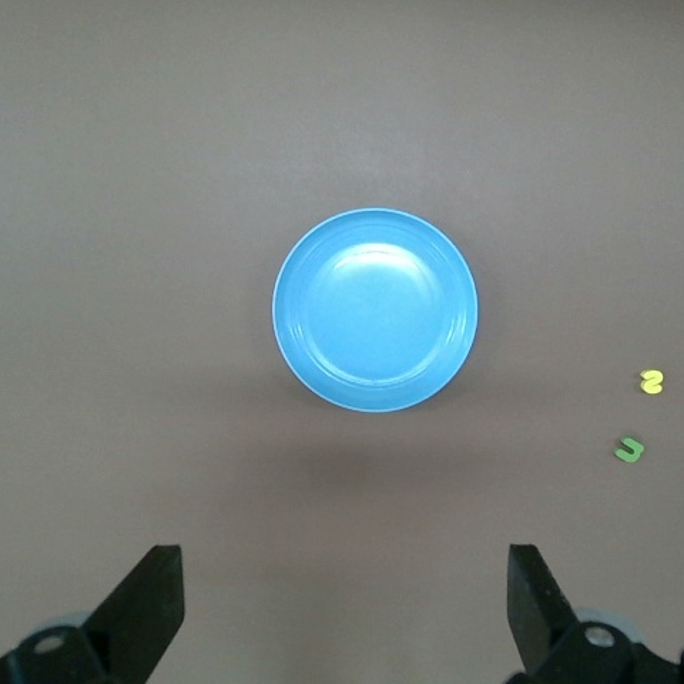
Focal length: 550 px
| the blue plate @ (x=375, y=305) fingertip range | 39.9cm |
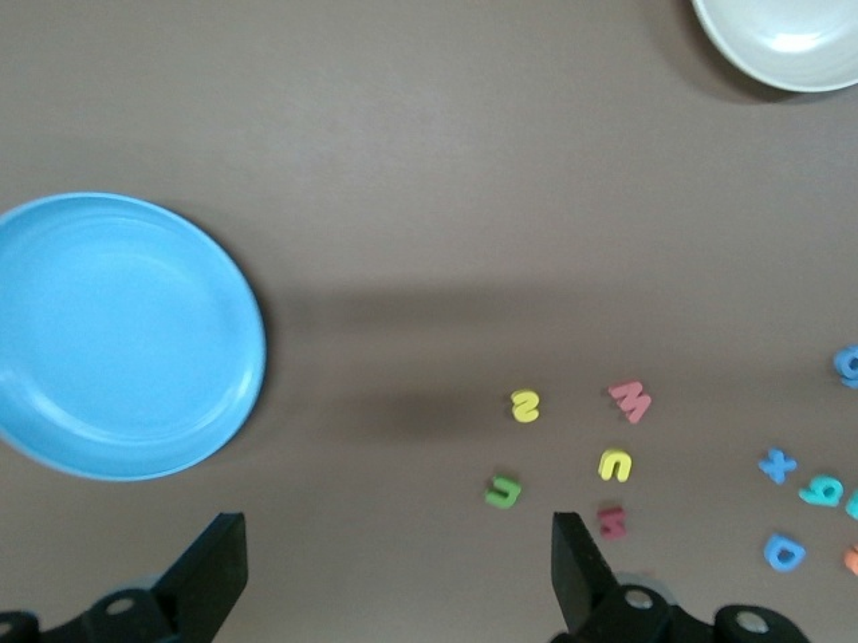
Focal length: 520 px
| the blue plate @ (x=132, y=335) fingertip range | 28.5cm |
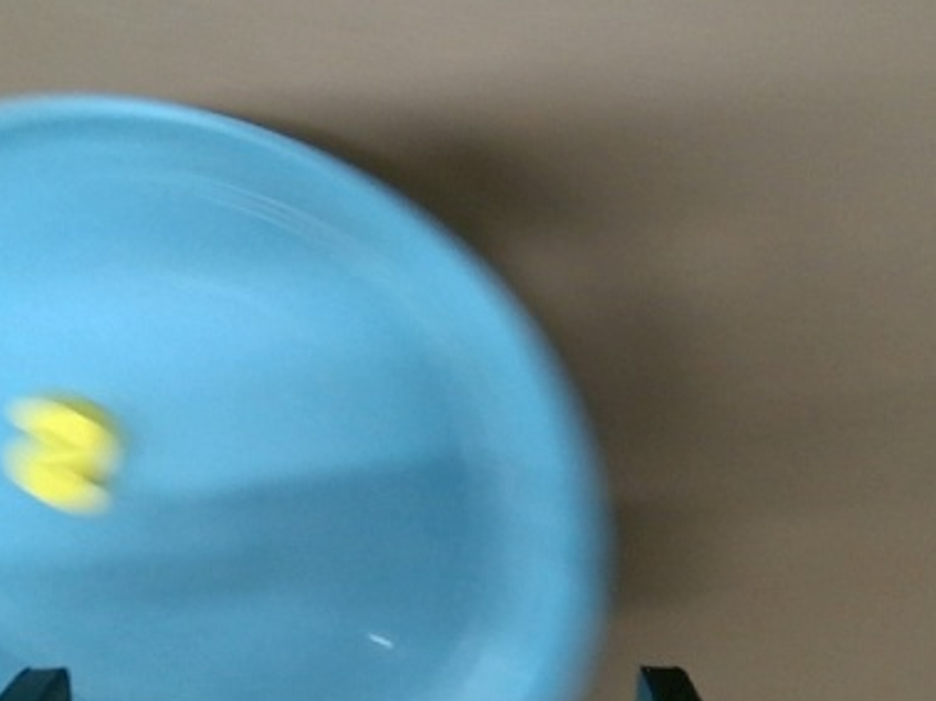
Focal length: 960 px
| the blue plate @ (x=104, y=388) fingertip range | 9.2cm |
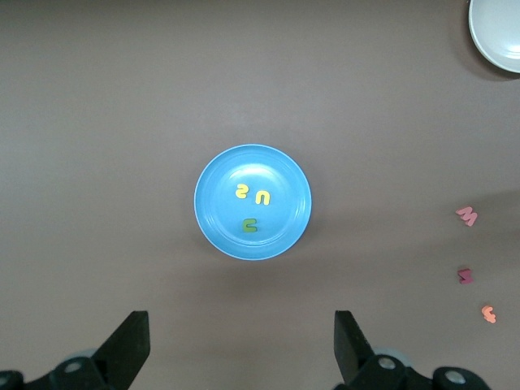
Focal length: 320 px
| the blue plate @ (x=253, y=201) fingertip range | 38.7cm |
